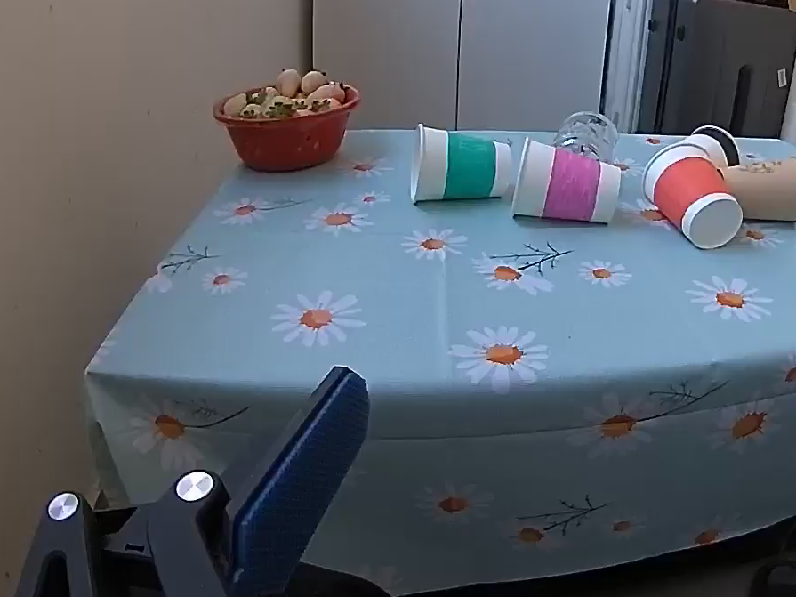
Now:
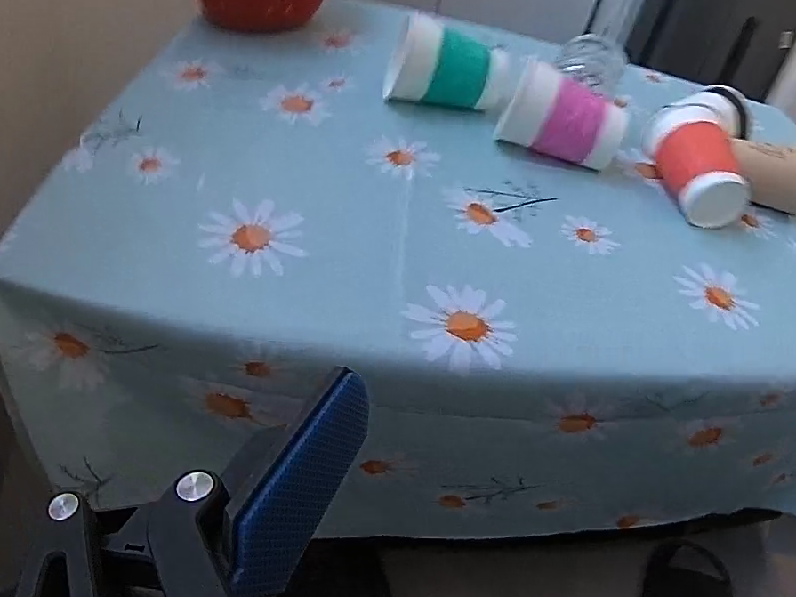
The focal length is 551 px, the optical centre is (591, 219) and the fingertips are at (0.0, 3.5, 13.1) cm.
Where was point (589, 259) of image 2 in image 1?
[606, 291]
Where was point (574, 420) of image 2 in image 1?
[615, 423]
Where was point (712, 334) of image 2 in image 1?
[727, 328]
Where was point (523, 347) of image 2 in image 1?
[554, 362]
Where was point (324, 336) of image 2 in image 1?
[383, 379]
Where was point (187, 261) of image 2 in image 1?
[264, 341]
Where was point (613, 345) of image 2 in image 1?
[634, 351]
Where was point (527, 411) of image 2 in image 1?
[569, 419]
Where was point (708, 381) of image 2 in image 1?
[729, 364]
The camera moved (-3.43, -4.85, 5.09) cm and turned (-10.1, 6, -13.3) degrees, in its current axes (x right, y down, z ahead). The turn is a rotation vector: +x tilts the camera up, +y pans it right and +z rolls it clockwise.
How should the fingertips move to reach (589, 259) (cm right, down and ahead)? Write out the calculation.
In image 1: (606, 291)
Lens distortion: small
Without the rotation = (606, 291) rotated by (10.1, -6, 13.3) degrees = (543, 189)
Parallax in y = 189 - 259 = -70 px
Pixels from centre = 189 - 219 = -30 px
Depth = (focal length * move down - pixels from centre * move ahead) / parallax = (551 * (-4.85) - (-30) * 5.09) / (-70) = (-2672.35 - (-152.7)) / (-70) = -2519.65 / (-70) = 36.0 cm
Right of the camera = (x - centre x) * depth / focal length = (589 - 591) * 36.0 / 551 = -0.1 cm
Down from the camera = (y - centre y) * depth / focal length = (259 - 219) * 36.0 / 551 = 2.6 cm
From the fingertips = (right, down, depth) - fingertips = (-0.1, 2.6, 36.0) - (0.0, 3.5, 13.1) = (-0.1, -0.9, 22.9) cm
If I closed now, would that point be between the fingertips? no
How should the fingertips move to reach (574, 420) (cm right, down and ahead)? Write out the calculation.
In image 1: (615, 423)
Lens distortion: small
Without the rotation = (615, 423) rotated by (10.1, -6, 13.3) degrees = (523, 313)
Parallax in y = 313 - 420 = -107 px
Pixels from centre = 313 - 219 = 94 px
Depth = (focal length * move down - pixels from centre * move ahead) / parallax = (551 * (-4.85) - 94 * 5.09) / (-107) = (-2672.35 - 478.46) / (-107) = -3150.81 / (-107) = 29.4 cm
Right of the camera ≈ -0.9 cm
Down from the camera ≈ 11.2 cm
From the fingertips = (right, down, depth) - fingertips = (-0.9, 11.2, 29.4) - (0.0, 3.5, 13.1) = (-0.9, 7.7, 16.3) cm
If I closed now, would that point be between the fingertips? no
